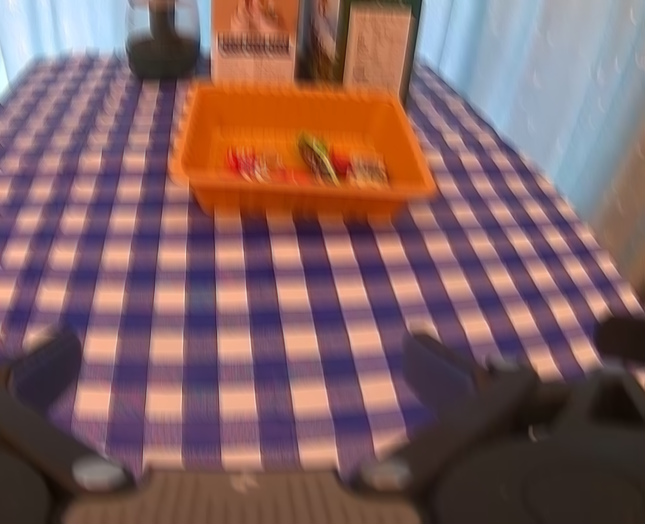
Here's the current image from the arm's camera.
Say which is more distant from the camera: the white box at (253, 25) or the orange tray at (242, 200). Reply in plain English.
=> Probably the white box.
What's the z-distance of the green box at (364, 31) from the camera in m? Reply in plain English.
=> Around 0.626 meters.
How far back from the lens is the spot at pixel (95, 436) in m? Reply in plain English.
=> It's roughly 0.319 meters from the lens.
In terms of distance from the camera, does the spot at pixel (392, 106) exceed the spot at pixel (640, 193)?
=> no
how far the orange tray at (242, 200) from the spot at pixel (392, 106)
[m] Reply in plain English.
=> It's about 0.245 meters.
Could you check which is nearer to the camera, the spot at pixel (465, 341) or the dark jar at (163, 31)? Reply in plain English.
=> It's the spot at pixel (465, 341).
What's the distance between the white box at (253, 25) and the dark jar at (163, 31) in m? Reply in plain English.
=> Straight line: 0.150 meters.
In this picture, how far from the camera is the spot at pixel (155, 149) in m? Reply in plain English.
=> 0.588 meters or so.
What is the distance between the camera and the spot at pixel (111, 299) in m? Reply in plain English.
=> Depth: 0.414 meters.
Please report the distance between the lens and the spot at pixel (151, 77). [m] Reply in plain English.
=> That's 0.719 meters.
